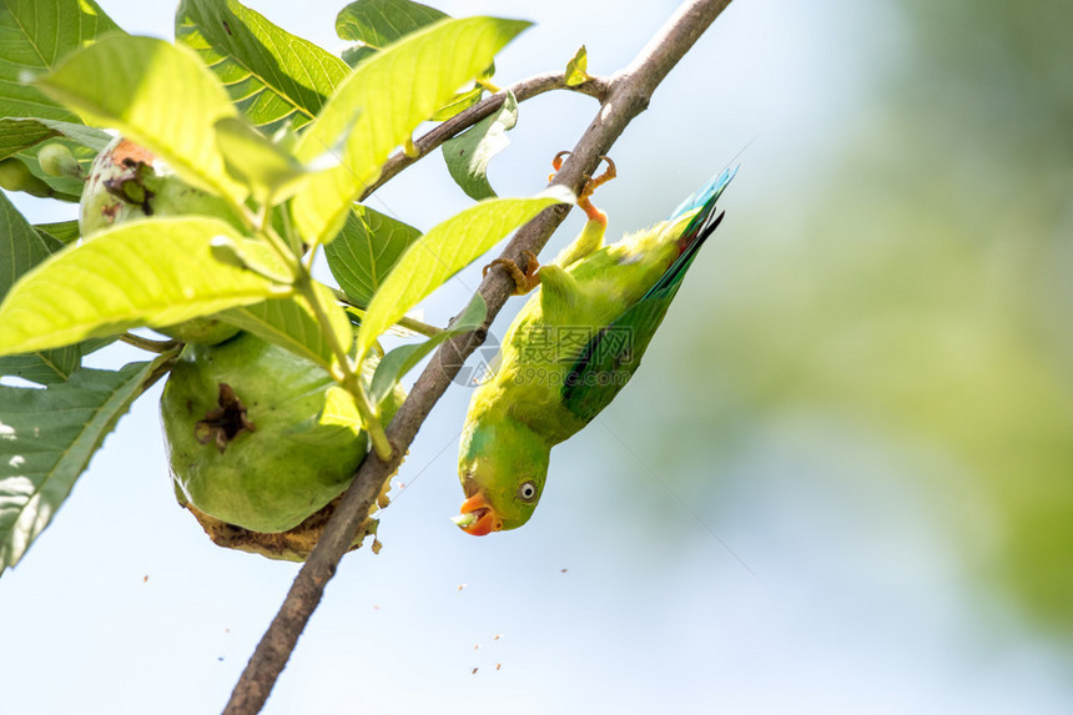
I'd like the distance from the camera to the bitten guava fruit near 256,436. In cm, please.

40.2 cm.

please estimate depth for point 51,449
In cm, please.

39.1 cm.

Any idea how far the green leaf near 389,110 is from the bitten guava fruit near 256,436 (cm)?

12.4 cm.

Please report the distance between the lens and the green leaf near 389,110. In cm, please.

33.4 cm.

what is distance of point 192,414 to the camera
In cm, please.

40.7 cm.

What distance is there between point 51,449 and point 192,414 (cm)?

4.4 cm.

